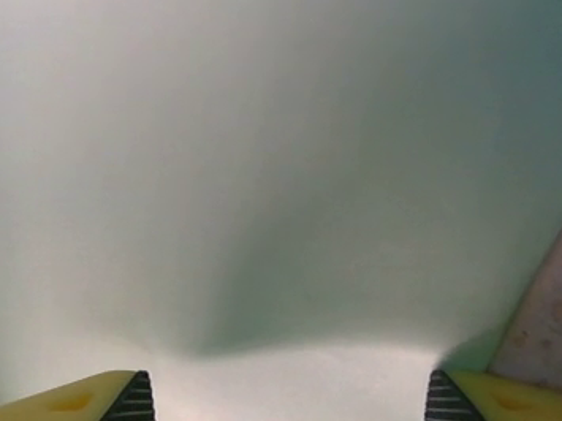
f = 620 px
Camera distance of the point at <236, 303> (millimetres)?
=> I'd estimate 114 mm.
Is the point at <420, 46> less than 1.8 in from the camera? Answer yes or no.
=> No
